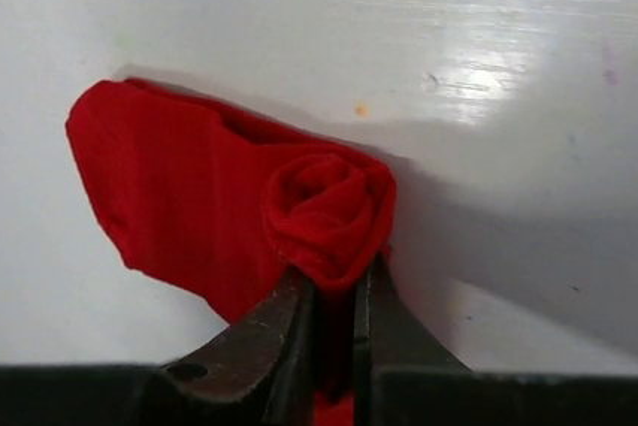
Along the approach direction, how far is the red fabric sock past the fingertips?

1.2 in.

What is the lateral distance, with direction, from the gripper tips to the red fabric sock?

1.6 in to the left.

